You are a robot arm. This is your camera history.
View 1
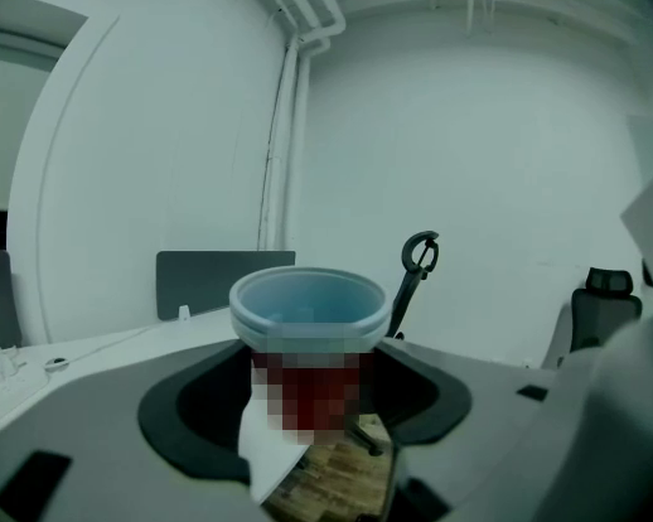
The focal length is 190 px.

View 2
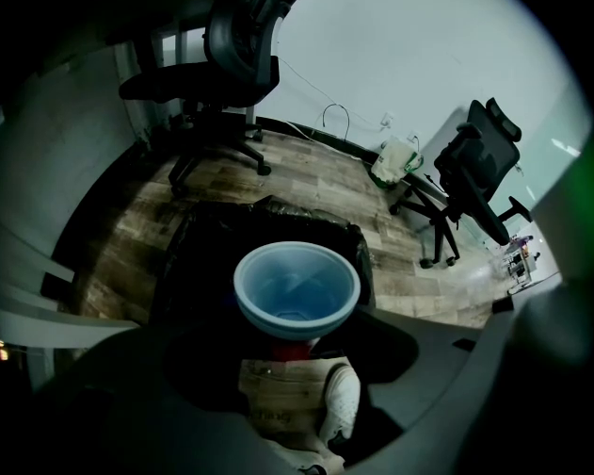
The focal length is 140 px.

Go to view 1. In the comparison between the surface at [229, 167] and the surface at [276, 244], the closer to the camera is the surface at [229, 167].
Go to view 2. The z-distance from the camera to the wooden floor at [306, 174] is 0.733 m.
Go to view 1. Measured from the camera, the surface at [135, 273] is 0.473 m away.
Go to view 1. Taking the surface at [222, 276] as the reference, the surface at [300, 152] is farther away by 0.494 m.
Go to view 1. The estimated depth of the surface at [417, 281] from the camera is 0.600 m.
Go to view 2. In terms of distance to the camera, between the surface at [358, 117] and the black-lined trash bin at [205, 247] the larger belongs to the surface at [358, 117].
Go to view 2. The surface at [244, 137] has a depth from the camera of 0.786 m.
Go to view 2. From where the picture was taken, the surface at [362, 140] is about 0.897 m away.
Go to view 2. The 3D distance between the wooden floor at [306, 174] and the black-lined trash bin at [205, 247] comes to 0.667 m.
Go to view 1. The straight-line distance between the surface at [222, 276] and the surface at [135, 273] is 0.329 m.
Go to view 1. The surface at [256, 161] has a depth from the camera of 0.958 m.
